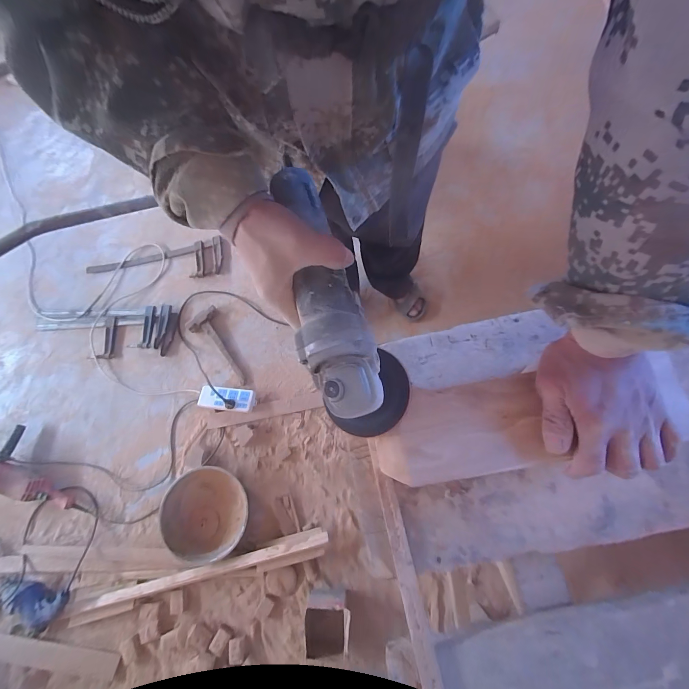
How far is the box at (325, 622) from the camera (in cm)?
94.1
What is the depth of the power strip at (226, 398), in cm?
116.4
